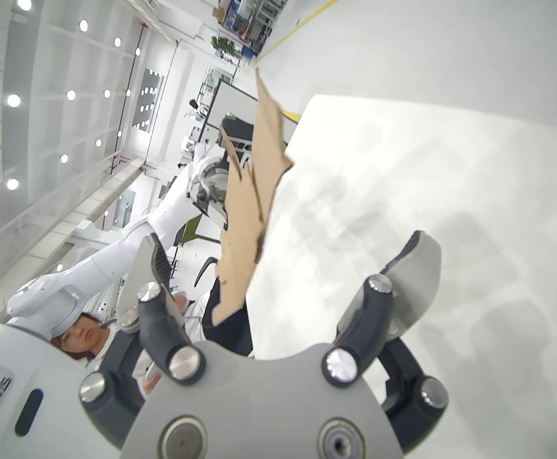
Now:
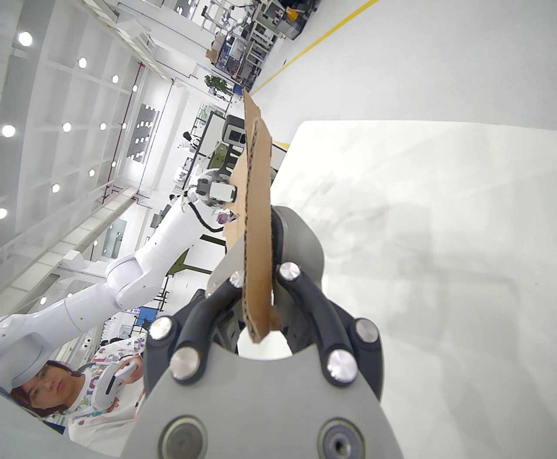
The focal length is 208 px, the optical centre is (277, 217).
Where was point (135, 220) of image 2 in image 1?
[143, 191]
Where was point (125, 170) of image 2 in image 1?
[131, 139]
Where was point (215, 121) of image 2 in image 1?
[223, 89]
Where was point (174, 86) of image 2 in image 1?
[179, 48]
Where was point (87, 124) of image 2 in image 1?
[91, 92]
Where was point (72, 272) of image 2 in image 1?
[86, 241]
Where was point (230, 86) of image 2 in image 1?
[239, 48]
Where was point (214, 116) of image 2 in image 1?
[222, 84]
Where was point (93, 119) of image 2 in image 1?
[97, 86]
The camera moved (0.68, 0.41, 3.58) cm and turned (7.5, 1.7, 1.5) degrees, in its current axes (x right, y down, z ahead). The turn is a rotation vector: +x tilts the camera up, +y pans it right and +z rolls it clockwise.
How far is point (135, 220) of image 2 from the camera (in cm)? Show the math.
Same point in image 1: (143, 191)
Lens distortion: small
Without the rotation = (143, 191) rotated by (-7.5, -1.7, -1.5) degrees = (135, 222)
Parallax in y = 222 − 220 = 2 px, too small to triangulate
Depth by eye ≈ 523.7 cm
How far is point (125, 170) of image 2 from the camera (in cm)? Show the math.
Same point in image 1: (131, 139)
Lens distortion: too large to triangulate
Depth by eye ≈ 538.8 cm
